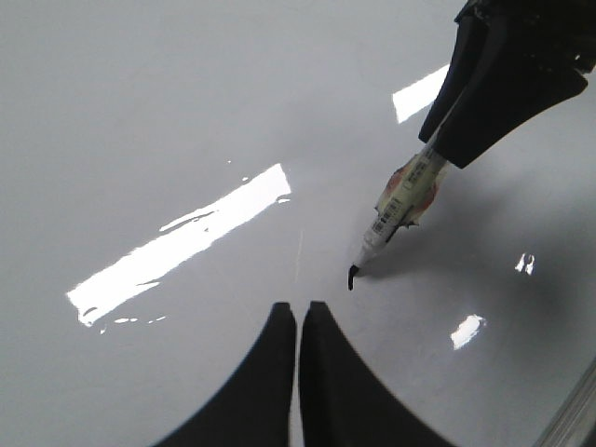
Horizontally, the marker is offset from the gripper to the right.
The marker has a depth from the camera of 0.244 metres.
